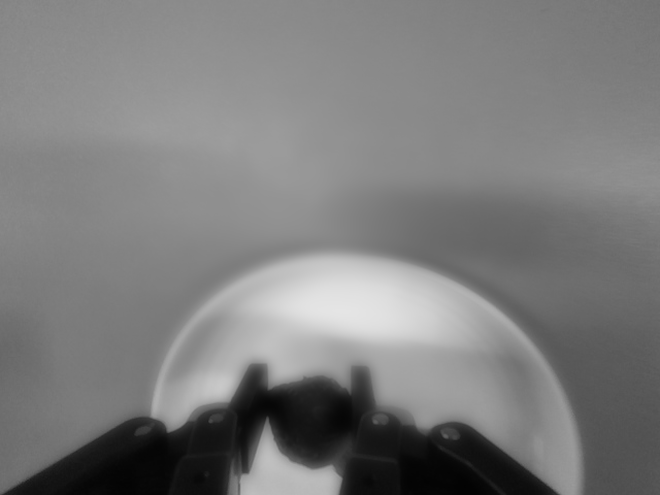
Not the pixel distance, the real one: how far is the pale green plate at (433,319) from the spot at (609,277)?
82 mm
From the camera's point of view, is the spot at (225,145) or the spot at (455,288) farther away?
The spot at (225,145)
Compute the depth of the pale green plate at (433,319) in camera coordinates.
187 mm
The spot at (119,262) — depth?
217 mm
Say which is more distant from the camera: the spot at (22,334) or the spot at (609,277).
The spot at (22,334)
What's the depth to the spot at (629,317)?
182 mm
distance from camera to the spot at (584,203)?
178 mm
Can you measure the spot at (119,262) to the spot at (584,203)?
235 mm
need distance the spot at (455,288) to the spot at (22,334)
246 mm
